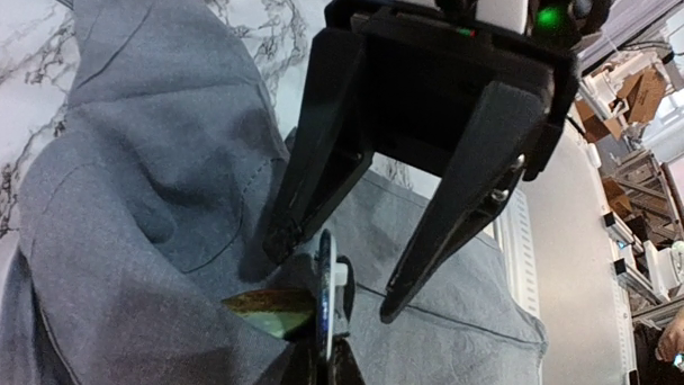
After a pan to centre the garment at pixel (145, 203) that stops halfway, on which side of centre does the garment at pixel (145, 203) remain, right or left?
left

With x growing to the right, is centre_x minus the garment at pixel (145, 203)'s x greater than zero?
yes

